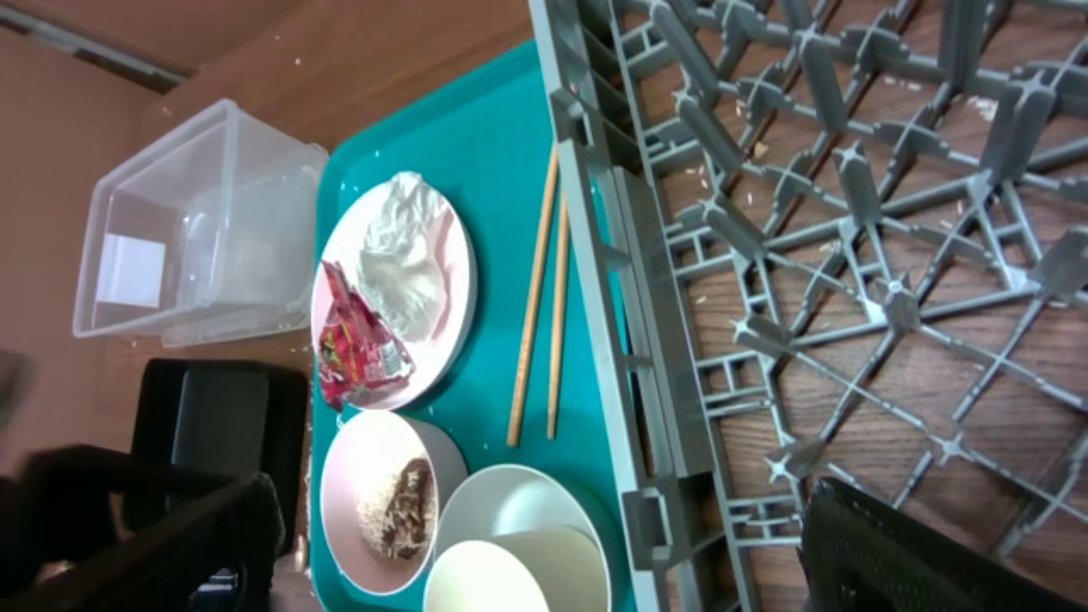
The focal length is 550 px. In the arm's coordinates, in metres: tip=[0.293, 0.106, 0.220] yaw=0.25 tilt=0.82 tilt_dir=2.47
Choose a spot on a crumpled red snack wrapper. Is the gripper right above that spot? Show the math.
Crumpled red snack wrapper: at (351, 334)
Where the gripper would land: (775, 446)
Gap right in the picture ≈ -0.306 m
Gap up in the picture ≈ 0.075 m
Picture right, in the arm's axes = (cos(yaw), sin(yaw)) = (cos(0.25), sin(0.25)) = (0.969, 0.247)
Picture up, in the arm's axes = (-sin(yaw), cos(yaw)) = (-0.247, 0.969)
Move = gap right × picture right + gap up × picture up = -0.306 × (0.969, 0.247) + 0.075 × (-0.247, 0.969) = (-0.315, -0.003) m
Goal = tip + move = (0.293, 0.106) + (-0.315, -0.003) = (-0.022, 0.103) m
Length of the move = √((-0.315)² + (-0.003)²) = 0.315 m
Lined up (within 0.02 m)? 0.315 ≥ 0.02, so no
